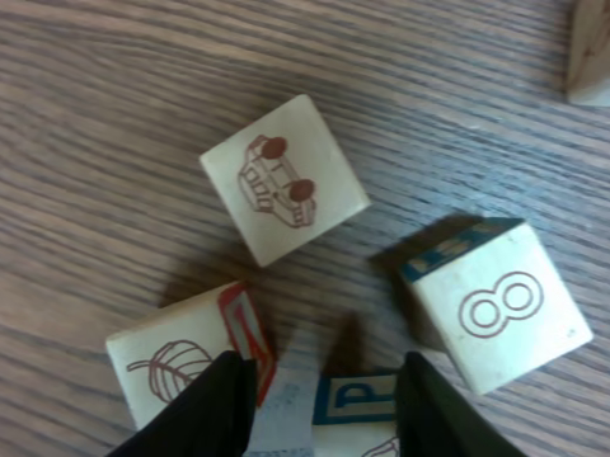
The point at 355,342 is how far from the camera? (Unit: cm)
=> 12.6 cm.
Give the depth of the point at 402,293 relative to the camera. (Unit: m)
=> 0.124 m.
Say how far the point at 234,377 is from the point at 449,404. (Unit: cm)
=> 3.9 cm.
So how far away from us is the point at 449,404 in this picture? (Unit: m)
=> 0.066 m.
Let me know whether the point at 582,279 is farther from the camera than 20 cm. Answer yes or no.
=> No.
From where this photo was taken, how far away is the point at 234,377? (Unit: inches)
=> 3.1 in.
